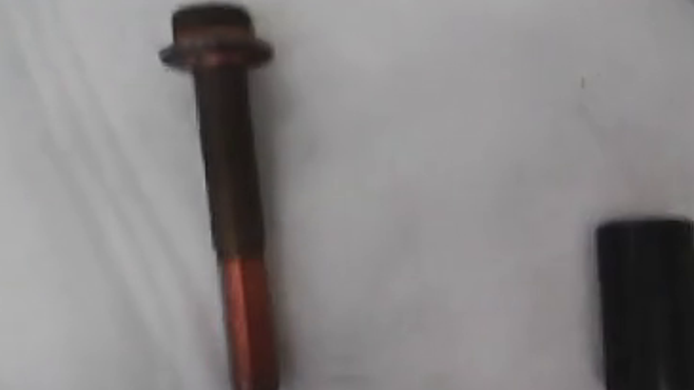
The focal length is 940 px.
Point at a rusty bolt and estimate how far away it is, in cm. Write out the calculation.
Position in the image: (234, 200)
Edge pixels: (206, 4), (277, 335)
Span in the image = √((277 − 206)² + (335 − 4)²) = 339 px
Physical span ≈ 6.1 cm
Distance from the camera = focal length × physical span / span in the image = 940 × 6.1 / 339 = 16.9 cm
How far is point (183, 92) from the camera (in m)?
0.18
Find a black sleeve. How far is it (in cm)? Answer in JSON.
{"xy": [653, 311], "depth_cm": 16.9}
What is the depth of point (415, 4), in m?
0.18
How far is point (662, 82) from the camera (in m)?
0.19
